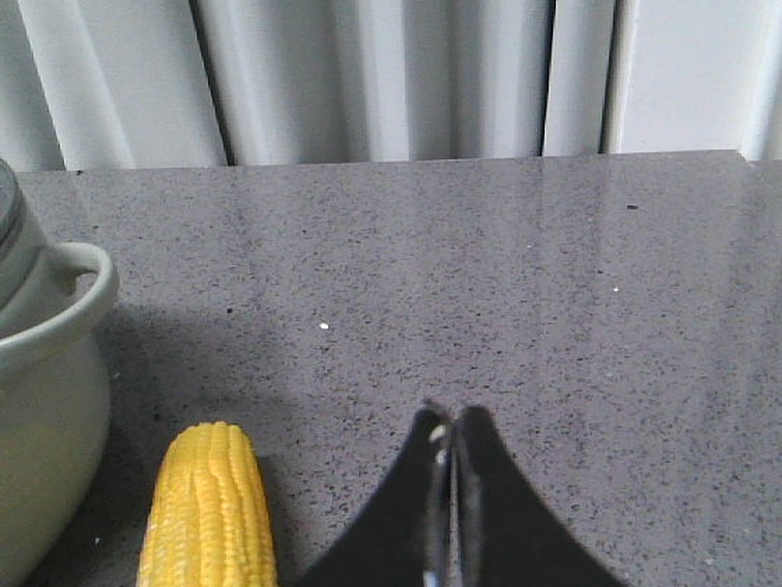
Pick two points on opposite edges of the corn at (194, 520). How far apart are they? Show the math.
Physical size ~ 4.5 cm
Endpoints: (148, 520), (268, 520)
Size in the image = 268 - 148 = 120 px
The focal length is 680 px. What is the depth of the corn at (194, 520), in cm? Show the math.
Depth = focal length * physical size / size in the image = 680 * 4.5 / 120 = 25.5 cm
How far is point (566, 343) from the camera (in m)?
0.412
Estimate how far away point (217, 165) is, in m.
0.649
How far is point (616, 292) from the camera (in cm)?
45.5
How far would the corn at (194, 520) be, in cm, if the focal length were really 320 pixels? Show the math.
Depth = focal length * physical size / size in the image = 320 * 4.5 / 120 = 12.0 cm
